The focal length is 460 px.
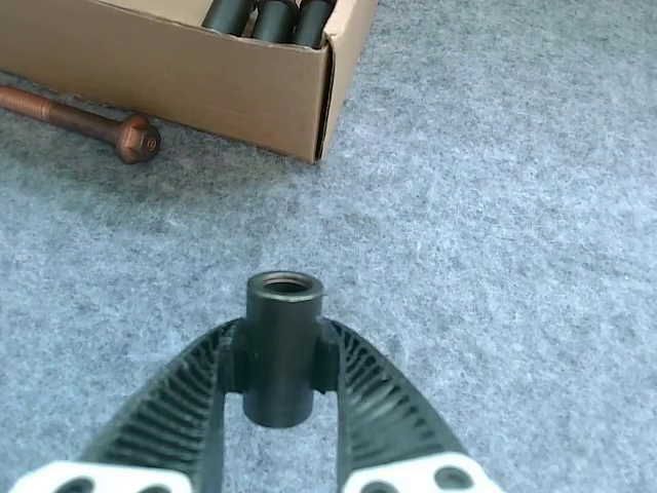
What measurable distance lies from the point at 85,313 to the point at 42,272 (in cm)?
2.4

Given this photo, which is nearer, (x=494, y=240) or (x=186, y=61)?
(x=186, y=61)

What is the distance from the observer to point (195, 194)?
0.194m

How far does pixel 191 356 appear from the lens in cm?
10.4

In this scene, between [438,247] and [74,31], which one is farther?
[438,247]

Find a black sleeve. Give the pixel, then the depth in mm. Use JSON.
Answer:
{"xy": [279, 375], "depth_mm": 111}

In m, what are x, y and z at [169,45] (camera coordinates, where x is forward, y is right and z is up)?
(0.157, -0.056, 0.068)

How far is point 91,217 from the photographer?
18.5 centimetres

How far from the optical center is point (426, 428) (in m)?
0.086

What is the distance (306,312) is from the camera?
0.359ft

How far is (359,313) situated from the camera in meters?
0.179

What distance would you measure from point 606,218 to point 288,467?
171 mm

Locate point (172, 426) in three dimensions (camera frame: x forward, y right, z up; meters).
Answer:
(0.085, -0.030, -0.033)

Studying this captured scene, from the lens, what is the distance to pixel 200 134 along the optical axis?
207 mm

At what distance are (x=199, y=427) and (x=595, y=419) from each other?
150mm

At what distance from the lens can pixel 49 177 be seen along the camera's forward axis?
0.626 ft

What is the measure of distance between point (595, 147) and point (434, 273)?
0.111m
